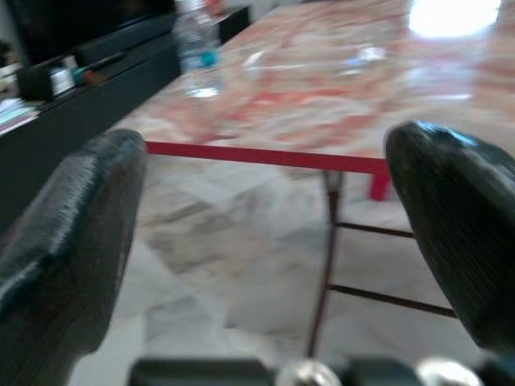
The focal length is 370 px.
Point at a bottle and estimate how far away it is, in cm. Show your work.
Pixel: (197, 29)
Endpoints: (178, 46), (218, 44)
Apparent size = √((218 − 178)² + (46 − 44)²) = 40 px
Real size ≈ 5.5 cm
Depth = focal length × real size ÷ apparent size = 370 × 5.5 ÷ 40 = 50.9 cm
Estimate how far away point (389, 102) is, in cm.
41.7
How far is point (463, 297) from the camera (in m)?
0.07
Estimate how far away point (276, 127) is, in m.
0.41
